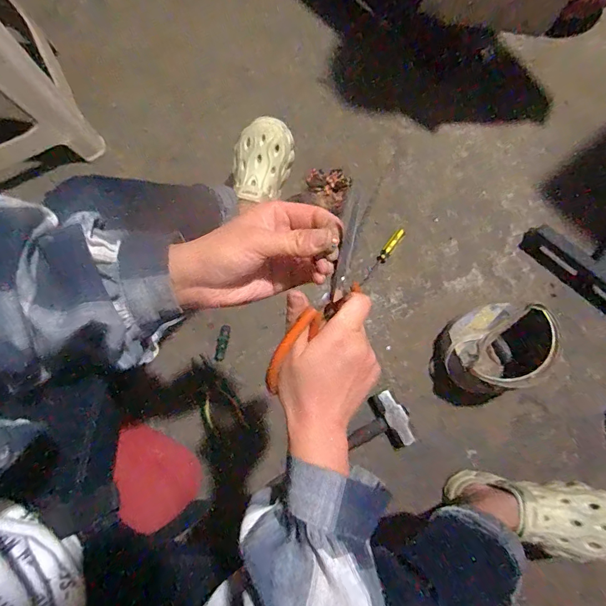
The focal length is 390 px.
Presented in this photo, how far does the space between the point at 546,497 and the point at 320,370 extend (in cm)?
50.8

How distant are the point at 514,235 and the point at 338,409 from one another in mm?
685

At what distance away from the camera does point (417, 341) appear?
2.589 ft

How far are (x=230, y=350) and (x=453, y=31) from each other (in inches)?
31.58

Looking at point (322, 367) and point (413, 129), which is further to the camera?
point (413, 129)

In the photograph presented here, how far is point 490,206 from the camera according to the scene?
0.84m

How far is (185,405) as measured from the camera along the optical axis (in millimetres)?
775

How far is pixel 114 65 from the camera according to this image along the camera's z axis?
971mm

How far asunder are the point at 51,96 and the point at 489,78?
0.91 m

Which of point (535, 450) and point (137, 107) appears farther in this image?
point (137, 107)

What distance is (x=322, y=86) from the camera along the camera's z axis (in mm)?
922

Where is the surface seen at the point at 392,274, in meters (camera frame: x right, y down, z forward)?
(0.189, -0.060, 0.826)

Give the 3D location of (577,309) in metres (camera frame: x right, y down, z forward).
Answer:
(0.546, 0.014, 0.779)

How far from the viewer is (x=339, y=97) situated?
91.7 centimetres

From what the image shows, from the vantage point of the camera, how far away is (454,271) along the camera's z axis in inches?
32.30

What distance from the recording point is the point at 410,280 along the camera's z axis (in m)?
0.82

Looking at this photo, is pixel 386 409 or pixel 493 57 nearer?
pixel 386 409

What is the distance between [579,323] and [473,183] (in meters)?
0.36

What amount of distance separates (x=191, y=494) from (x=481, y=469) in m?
0.51

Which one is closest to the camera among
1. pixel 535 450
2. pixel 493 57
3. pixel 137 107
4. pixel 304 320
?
pixel 304 320

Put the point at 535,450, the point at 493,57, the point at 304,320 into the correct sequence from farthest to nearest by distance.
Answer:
the point at 493,57, the point at 535,450, the point at 304,320

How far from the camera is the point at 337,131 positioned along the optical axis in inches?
35.74

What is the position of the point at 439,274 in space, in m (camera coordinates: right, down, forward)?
(0.287, -0.060, 0.823)
